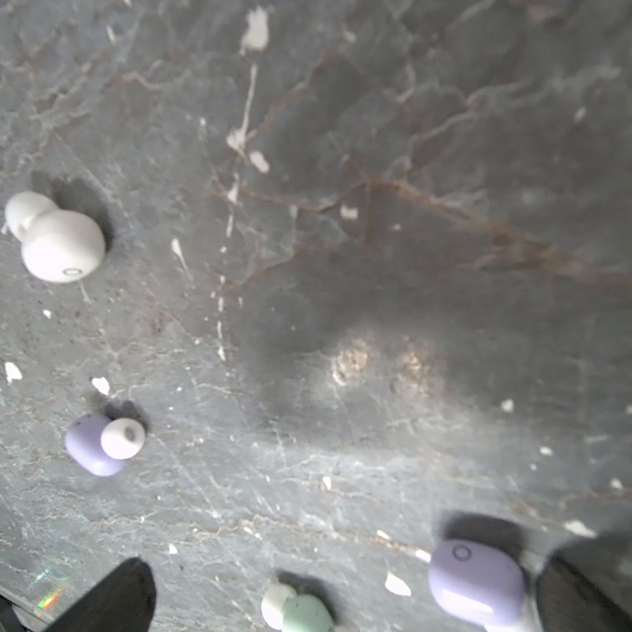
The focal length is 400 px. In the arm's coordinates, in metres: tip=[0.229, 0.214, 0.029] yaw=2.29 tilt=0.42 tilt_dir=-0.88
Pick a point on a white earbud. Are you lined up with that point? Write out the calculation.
White earbud: at (55, 237)
Going straight down, the gripper lands at: (374, 515)
Error right in the picture ≈ -0.077 m
Error up in the picture ≈ 0.066 m
Picture right, in the arm's axes = (cos(yaw), sin(yaw)) = (cos(2.29), sin(2.29)) = (-0.659, 0.752)
Picture up, in the arm's axes = (-sin(yaw), cos(yaw)) = (-0.752, -0.659)
Move = error right × picture right + error up × picture up = -0.077 × (-0.659, 0.752) + 0.066 × (-0.752, -0.659) = (0.001, -0.101) m
Goal = tip + move = (0.229, 0.214) + (0.001, -0.101) = (0.230, 0.113) m
Length of the move = √(0.001² + (-0.101)²) = 0.101 m
Lined up (within 0.02 m)? 0.101 ≥ 0.02, so no
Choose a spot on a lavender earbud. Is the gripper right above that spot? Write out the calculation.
Lavender earbud: at (477, 587)
Going straight down, the gripper lands at: (374, 515)
Error right in the picture ≈ 0.029 m
Error up in the picture ≈ 0.000 m
Picture right, in the arm's axes = (cos(yaw), sin(yaw)) = (cos(2.29), sin(2.29)) = (-0.659, 0.752)
Picture up, in the arm's axes = (-sin(yaw), cos(yaw)) = (-0.752, -0.659)
Move = error right × picture right + error up × picture up = 0.029 × (-0.659, 0.752) + 0.000 × (-0.752, -0.659) = (-0.019, 0.022) m
Goal = tip + move = (0.229, 0.214) + (-0.019, 0.022) = (0.210, 0.236) m
Length of the move = √((-0.019)² + 0.022²) = 0.029 m
Lined up (within 0.02 m)? 0.029 ≥ 0.02, so no
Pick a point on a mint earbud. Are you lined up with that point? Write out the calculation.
Mint earbud: at (306, 621)
Going straight down, the gripper lands at: (374, 515)
Error right in the picture ≈ -0.017 m
Error up in the picture ≈ -0.042 m
Picture right, in the arm's axes = (cos(yaw), sin(yaw)) = (cos(2.29), sin(2.29)) = (-0.659, 0.752)
Picture up, in the arm's axes = (-sin(yaw), cos(yaw)) = (-0.752, -0.659)
Move = error right × picture right + error up × picture up = -0.017 × (-0.659, 0.752) + (-0.042) × (-0.752, -0.659) = (0.043, 0.015) m
Goal = tip + move = (0.229, 0.214) + (0.043, 0.015) = (0.272, 0.229) m
Length of the move = √(0.043² + 0.015²) = 0.046 m
Lined up (within 0.02 m)? 0.046 ≥ 0.02, so no
